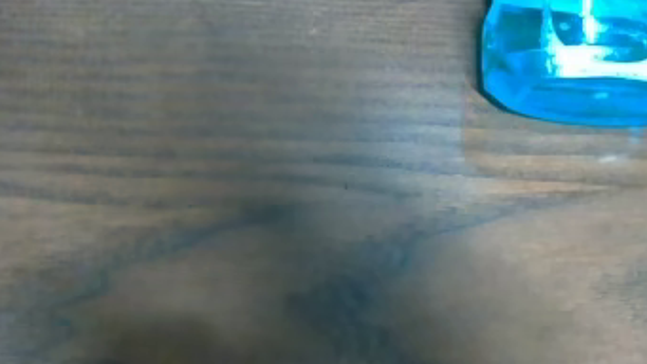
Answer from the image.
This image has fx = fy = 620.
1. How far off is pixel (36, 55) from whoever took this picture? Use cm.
about 21.0cm
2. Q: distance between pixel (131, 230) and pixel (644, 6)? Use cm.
about 17.0cm
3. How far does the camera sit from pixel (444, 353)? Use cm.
about 17.8cm
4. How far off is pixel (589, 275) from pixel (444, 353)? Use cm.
about 5.5cm
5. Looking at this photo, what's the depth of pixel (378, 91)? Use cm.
about 21.3cm
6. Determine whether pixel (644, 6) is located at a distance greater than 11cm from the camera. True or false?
true
